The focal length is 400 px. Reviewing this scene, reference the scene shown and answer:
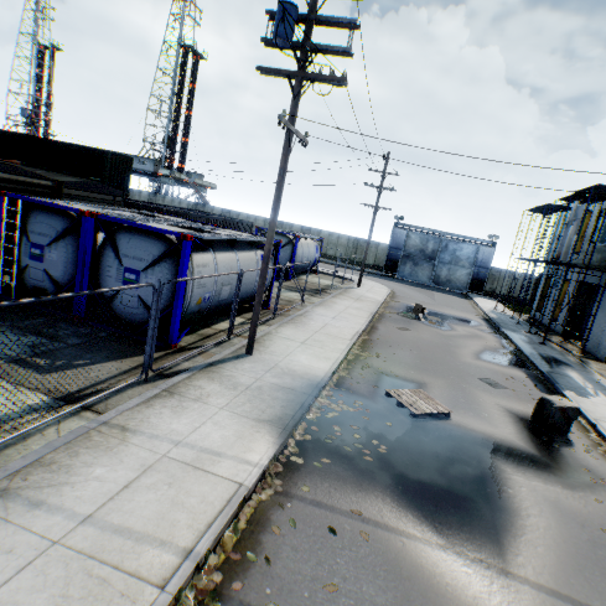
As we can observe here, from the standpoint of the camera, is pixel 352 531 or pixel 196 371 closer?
pixel 352 531

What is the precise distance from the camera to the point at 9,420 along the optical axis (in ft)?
21.3

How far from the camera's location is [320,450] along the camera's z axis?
761 cm

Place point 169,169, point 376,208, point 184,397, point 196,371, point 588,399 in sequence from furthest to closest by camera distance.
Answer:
1. point 169,169
2. point 376,208
3. point 588,399
4. point 196,371
5. point 184,397

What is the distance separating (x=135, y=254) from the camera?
1060 cm

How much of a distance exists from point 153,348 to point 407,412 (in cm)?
627

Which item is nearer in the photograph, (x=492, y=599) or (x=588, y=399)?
(x=492, y=599)

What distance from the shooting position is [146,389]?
827 centimetres

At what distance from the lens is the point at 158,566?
175 inches

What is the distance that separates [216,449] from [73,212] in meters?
8.38

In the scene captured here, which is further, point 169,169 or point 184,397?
point 169,169

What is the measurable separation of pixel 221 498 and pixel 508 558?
4.29 metres

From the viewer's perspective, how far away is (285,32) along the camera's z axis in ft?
29.4

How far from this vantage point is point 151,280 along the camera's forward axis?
10.5 metres

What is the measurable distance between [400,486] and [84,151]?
32.5 m

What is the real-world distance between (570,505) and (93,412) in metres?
8.95

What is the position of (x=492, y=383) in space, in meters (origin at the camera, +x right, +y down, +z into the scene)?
(6.73, 2.86, 13.73)

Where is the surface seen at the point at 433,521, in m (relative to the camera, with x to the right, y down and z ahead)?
(2.07, 3.46, 6.23)

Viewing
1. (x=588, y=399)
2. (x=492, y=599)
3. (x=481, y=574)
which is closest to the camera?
(x=492, y=599)

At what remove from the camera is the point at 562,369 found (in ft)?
55.4

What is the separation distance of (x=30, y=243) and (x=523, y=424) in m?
14.6

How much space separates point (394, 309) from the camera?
81.1 ft

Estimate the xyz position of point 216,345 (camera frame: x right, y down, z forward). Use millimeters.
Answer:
(-2471, 1211, 11590)
